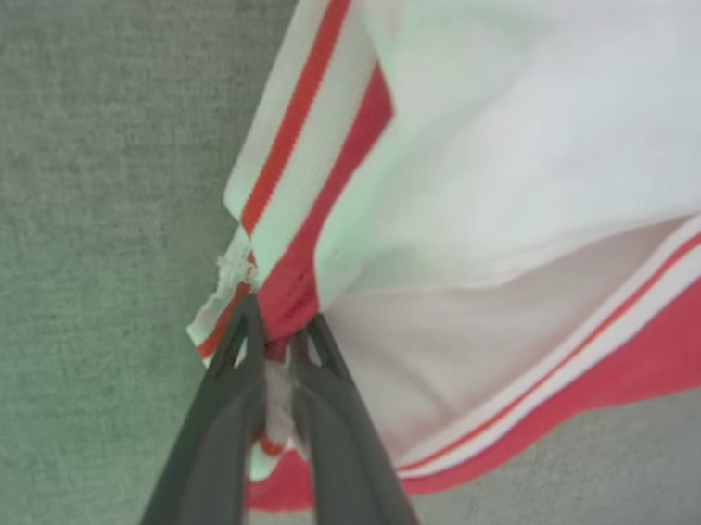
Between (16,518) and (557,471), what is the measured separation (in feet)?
0.591

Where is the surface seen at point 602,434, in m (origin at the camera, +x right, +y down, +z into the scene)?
(0.090, 0.062, 0.181)

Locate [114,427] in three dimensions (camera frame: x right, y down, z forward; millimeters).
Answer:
(-63, 44, 117)

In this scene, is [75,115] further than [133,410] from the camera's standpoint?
No

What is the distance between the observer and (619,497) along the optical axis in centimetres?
19.8

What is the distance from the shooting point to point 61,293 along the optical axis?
10.0 cm

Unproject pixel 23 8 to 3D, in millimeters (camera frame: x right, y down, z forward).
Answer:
(-65, -51, 79)

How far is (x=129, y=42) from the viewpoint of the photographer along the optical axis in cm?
8.7

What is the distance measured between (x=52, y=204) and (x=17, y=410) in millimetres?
57

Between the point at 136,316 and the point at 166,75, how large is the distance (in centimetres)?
5.7

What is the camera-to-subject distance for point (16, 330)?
10.0 cm

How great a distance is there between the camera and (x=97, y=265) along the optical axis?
0.328 ft

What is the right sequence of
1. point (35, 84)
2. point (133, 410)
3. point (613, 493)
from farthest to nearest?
point (613, 493) > point (133, 410) > point (35, 84)

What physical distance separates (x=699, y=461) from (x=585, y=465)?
2.25 inches

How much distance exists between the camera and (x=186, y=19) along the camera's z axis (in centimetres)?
8.9

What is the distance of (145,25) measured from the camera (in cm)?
8.6

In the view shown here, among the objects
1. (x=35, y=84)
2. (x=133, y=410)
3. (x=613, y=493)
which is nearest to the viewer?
(x=35, y=84)

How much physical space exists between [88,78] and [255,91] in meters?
0.035

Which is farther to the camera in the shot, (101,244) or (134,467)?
(134,467)

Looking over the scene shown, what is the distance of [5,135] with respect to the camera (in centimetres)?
8.5

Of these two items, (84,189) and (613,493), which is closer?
(84,189)

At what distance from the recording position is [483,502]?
176 mm

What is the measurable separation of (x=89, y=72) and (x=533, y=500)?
0.202 metres
